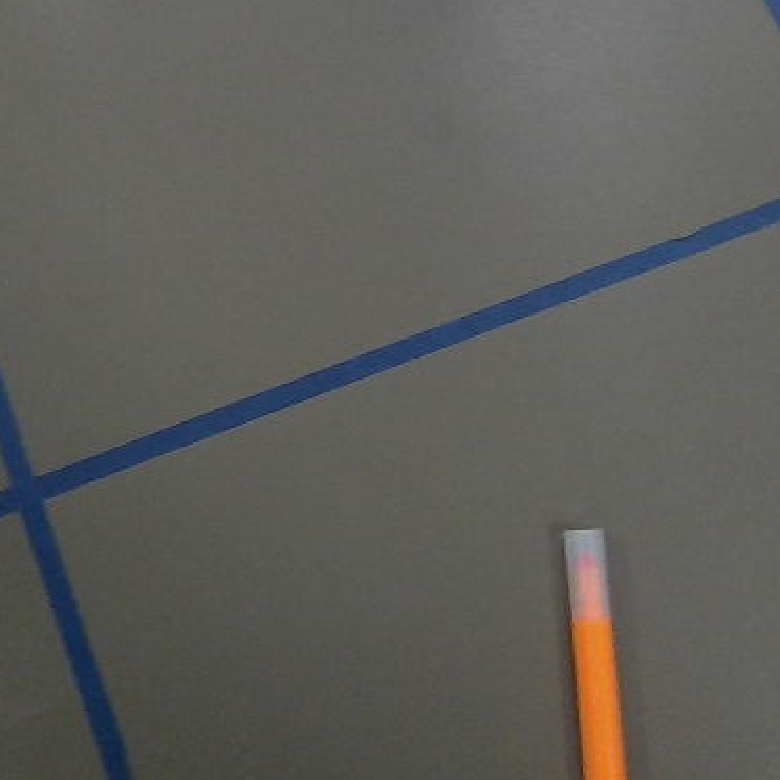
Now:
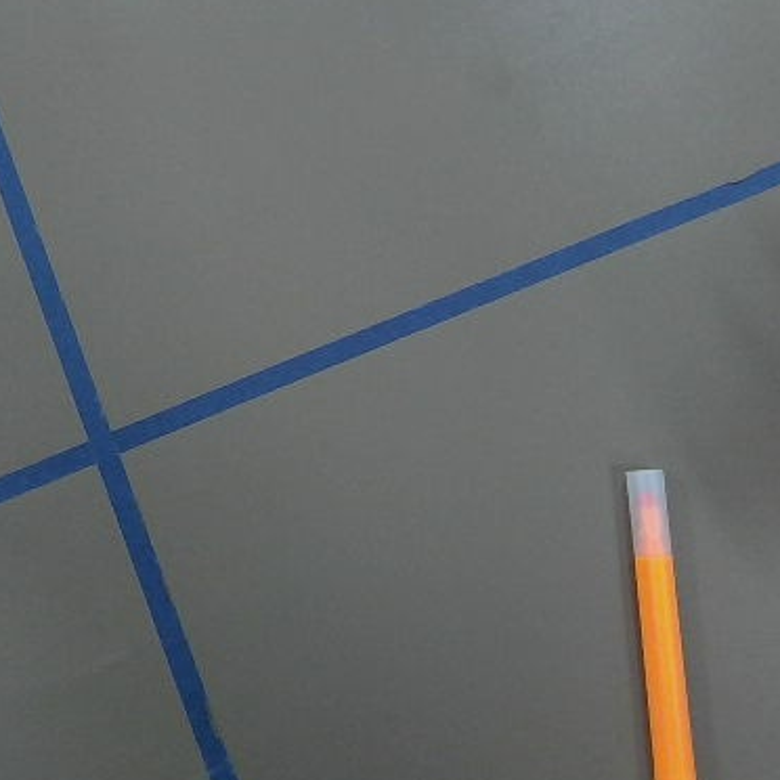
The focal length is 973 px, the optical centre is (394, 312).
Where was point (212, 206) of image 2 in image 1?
[150, 249]
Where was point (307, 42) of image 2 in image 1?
[253, 88]
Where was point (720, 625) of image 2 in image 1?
[657, 694]
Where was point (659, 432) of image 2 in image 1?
[598, 491]
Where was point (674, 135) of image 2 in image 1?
[620, 188]
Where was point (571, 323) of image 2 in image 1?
[511, 377]
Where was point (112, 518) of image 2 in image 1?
[30, 569]
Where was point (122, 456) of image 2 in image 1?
[46, 503]
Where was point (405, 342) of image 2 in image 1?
[341, 393]
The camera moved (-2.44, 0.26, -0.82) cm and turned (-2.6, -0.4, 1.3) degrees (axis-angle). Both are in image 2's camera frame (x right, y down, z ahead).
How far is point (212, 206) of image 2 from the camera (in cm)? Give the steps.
In image 1: (150, 249)
Lens distortion: small
With the camera's turn undone = (150, 249) rotated by (2.6, 0.4, -1.3) degrees = (154, 210)
Shift in x = 154 - 212 = -58 px
Pixels from centre = 154 - 394 = -240 px
Depth = (focal length · move right - pixels from centre · move ahead) / shift = (973 · (-2.44) - (-240) · (-0.82)) / (-58) = (-2374.12 - 196.8) / (-58) = -2570.92 / (-58) = 44.3 cm
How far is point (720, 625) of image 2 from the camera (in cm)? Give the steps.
In image 1: (657, 694)
Lens distortion: small
With the camera's turn undone = (657, 694) rotated by (2.6, 0.4, -1.3) degrees = (668, 639)
Shift in x = 668 - 720 = -52 px
Pixels from centre = 668 - 394 = 274 px
Depth = (focal length · move right - pixels from centre · move ahead) / shift = (973 · (-2.44) - 274 · (-0.82)) / (-52) = (-2374.12 - (-224.68)) / (-52) = -2149.44 / (-52) = 41.3 cm
